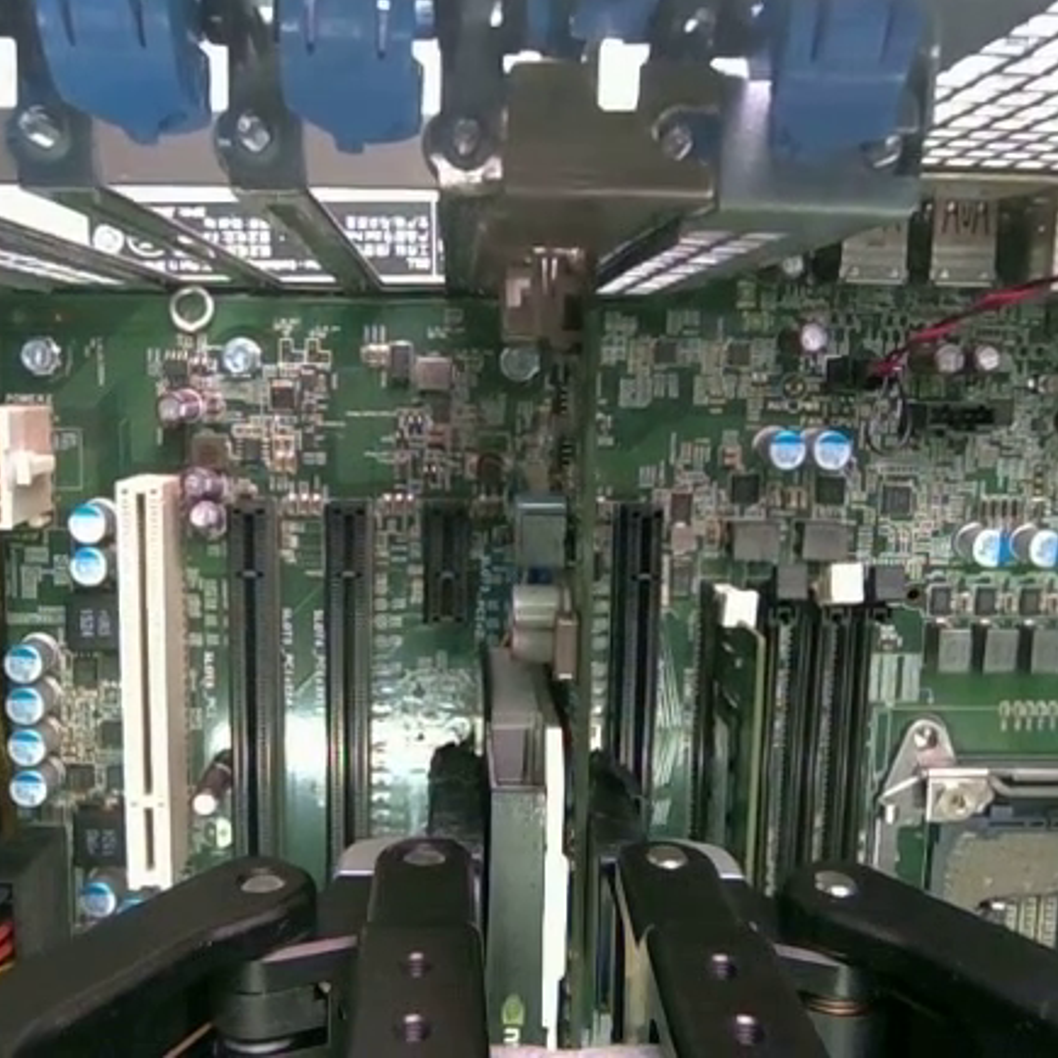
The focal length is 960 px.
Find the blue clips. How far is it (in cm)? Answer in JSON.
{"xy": [351, 35], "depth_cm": 7.9}
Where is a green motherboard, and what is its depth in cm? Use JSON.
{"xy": [387, 414], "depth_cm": 20.4}
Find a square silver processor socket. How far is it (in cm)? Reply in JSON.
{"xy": [1032, 828], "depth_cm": 21.6}
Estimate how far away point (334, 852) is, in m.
0.21
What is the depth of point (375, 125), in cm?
8.7
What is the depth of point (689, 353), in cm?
20.5
